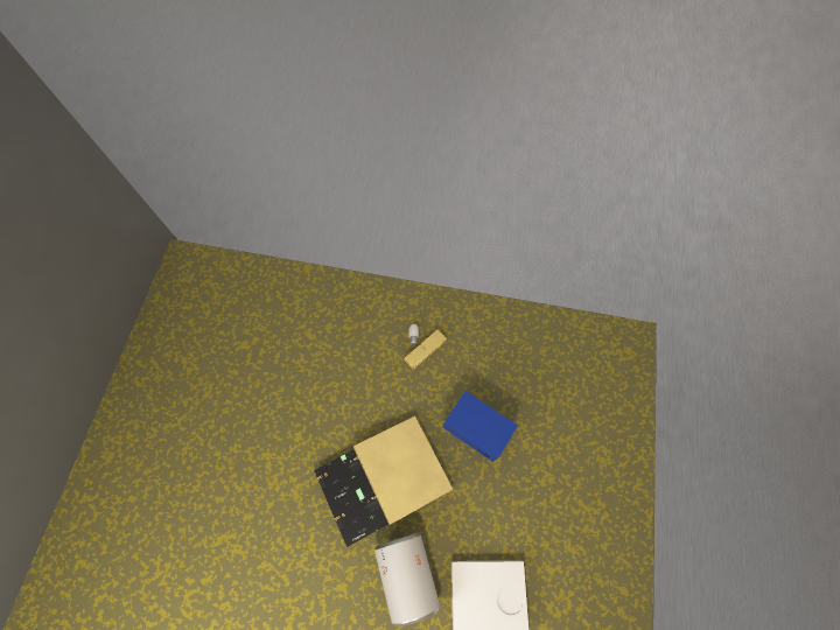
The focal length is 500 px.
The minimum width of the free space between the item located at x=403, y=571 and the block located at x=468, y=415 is 16.3cm.
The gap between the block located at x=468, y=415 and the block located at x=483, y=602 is 15.2cm.
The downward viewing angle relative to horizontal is 68°.
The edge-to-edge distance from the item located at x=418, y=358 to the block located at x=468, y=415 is 9.7cm.
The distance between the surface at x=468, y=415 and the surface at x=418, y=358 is 14.6cm.
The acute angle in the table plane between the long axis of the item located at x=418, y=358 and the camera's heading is 46°.
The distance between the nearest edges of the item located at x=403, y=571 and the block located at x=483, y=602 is 2.2cm.
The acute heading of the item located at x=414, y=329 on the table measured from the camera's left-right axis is 90°.
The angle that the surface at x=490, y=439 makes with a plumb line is 90°.
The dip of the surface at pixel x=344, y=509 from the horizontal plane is 0°.
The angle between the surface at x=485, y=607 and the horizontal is 0°.
